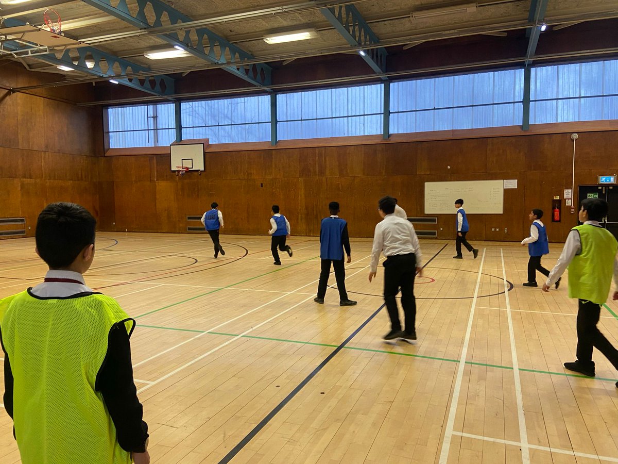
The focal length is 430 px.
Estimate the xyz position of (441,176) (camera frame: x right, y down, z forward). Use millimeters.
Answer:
(5242, -2197, 17109)

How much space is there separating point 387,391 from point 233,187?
17431 mm

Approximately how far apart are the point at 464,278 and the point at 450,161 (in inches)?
343

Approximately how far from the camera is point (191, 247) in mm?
16000

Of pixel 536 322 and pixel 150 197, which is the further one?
pixel 150 197

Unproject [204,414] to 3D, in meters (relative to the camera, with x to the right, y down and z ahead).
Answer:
(-0.84, 1.45, 3.44)

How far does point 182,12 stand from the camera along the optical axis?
1305cm

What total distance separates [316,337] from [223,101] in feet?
56.6

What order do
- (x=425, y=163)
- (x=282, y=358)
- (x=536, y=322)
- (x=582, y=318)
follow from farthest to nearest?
(x=425, y=163) > (x=536, y=322) > (x=282, y=358) > (x=582, y=318)

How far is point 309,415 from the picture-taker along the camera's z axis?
133 inches

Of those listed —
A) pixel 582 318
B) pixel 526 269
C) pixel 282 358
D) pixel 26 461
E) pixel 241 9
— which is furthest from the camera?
pixel 241 9

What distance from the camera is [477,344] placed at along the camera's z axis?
5117mm

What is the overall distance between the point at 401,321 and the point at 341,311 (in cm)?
103

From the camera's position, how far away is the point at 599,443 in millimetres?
2969

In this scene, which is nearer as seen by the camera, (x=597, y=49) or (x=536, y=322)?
(x=536, y=322)

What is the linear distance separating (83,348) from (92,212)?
947 inches

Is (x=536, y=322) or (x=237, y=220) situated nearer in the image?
(x=536, y=322)

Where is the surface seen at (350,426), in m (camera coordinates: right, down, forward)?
(0.31, 1.44, 3.21)

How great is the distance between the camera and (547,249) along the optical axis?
8.28m

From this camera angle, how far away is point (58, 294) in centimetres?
137

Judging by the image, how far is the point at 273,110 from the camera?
1950cm

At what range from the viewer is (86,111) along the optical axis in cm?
2225

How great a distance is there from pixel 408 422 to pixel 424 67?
16.1 m
